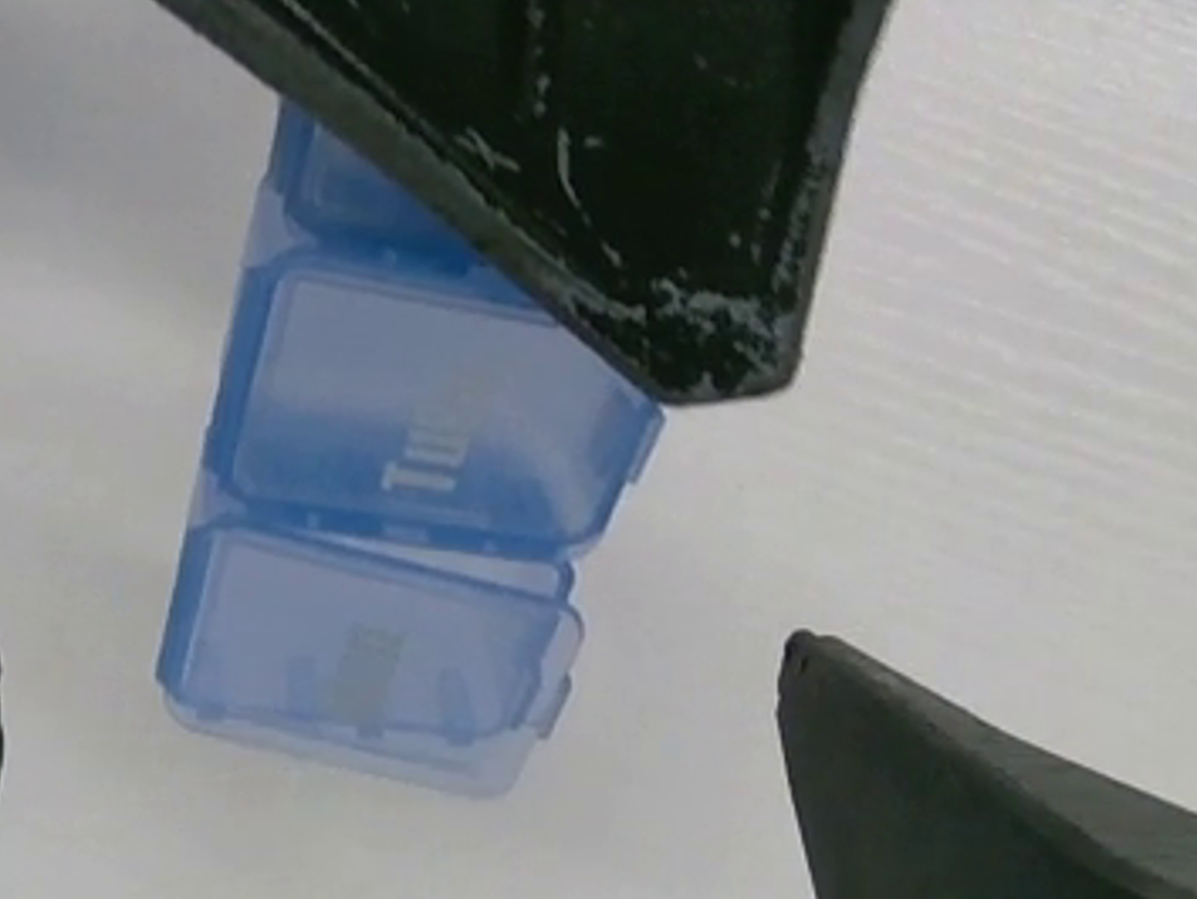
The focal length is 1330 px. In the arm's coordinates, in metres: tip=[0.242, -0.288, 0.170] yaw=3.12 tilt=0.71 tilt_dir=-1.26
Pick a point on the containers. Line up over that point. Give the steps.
Containers: pixel (393, 545)
Spot straight below the gripper: (390, 663)
Gap right in the picture ≈ 0.007 m
Gap up in the picture ≈ 0.019 m
Picture right, in the arm's axes = (cos(yaw), sin(yaw)) = (cos(3.12), sin(3.12)) = (-1.000, 0.022)
Picture up, in the arm's axes = (-sin(yaw), cos(yaw)) = (-0.022, -1.000)
Move = gap right × picture right + gap up × picture up = 0.007 × (-1.000, 0.022) + 0.019 × (-0.022, -1.000) = (-0.007, -0.019) m
Target = tip + move = (0.242, -0.288) + (-0.007, -0.019) = (0.235, -0.307) m
Distance to move = √((-0.007)² + (-0.019)²) = 0.02025 m
Lined up before moving (within 0.02 m)? 0.02025 ≥ 0.02, so no
